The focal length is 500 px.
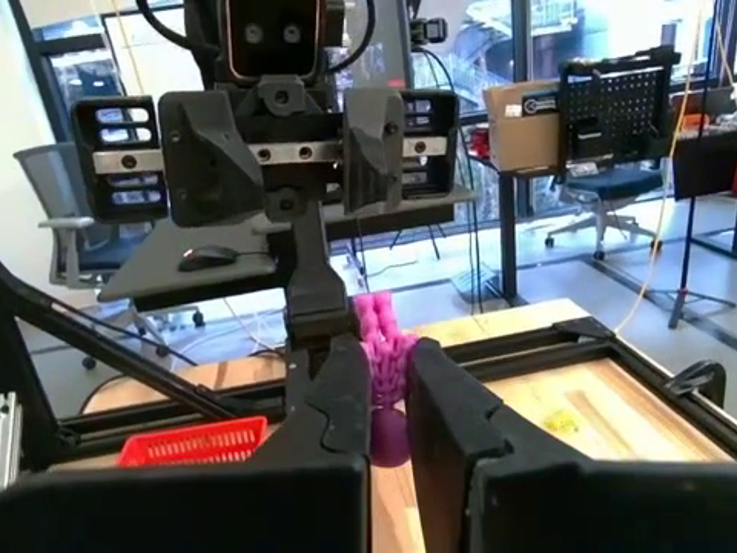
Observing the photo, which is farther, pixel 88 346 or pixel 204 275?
pixel 204 275

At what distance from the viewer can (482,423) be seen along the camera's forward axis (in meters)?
0.068

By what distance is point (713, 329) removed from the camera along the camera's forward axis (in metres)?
2.263

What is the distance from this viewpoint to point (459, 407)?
7.3 centimetres

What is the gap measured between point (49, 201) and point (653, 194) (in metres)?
3.528

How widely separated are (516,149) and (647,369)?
5.887 feet

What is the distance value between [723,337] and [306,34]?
2.528 metres

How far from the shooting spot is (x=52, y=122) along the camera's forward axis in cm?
314.3

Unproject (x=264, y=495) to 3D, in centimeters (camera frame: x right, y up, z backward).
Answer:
(-0.7, -1.5, -3.4)

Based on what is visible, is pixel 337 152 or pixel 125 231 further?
pixel 125 231

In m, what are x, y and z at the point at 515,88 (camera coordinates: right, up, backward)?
(0.629, 0.810, -2.154)

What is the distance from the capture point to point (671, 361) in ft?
6.827

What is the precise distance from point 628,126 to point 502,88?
547 mm

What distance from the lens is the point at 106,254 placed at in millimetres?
2625

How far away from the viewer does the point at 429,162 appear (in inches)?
10.75

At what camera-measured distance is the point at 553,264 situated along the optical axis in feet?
10.361

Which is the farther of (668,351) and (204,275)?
(668,351)

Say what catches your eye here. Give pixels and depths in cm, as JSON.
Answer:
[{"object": "purple hand-shaped trinket", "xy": [378, 341], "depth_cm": 10.3}]
